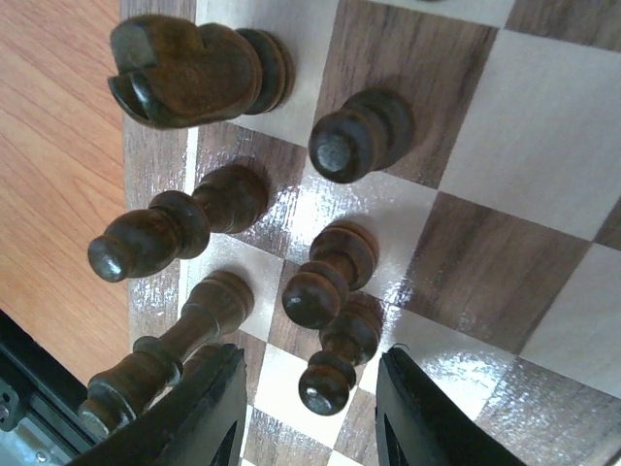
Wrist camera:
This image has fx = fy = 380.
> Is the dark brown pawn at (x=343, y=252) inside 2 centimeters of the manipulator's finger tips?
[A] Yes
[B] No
[B]
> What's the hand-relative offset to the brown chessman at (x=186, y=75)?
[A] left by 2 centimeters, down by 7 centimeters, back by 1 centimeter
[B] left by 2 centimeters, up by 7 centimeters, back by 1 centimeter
[B]
